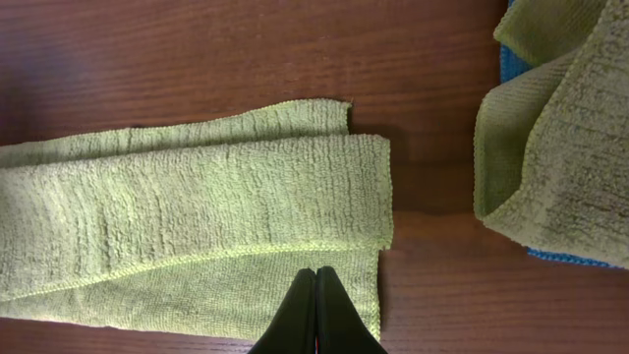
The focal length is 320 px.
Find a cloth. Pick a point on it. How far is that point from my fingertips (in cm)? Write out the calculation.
Where the fingertips would meet: pixel (310, 292), depth ≈ 9.5 cm
Cloth: pixel (167, 221), depth ≈ 19.1 cm
Ahead = object depth − fingertip depth = 19.1 − 9.5 = 9.6 cm
Right of the fingertips ≈ -8.7 cm
Down from the fingertips ≈ -0.7 cm
Total distance = √(ahead² + right² + down²) = √(9.6² + (-8.7)² + (-0.7)²) = 13.0 cm
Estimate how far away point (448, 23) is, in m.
0.18
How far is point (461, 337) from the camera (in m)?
0.15
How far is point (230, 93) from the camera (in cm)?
20.1
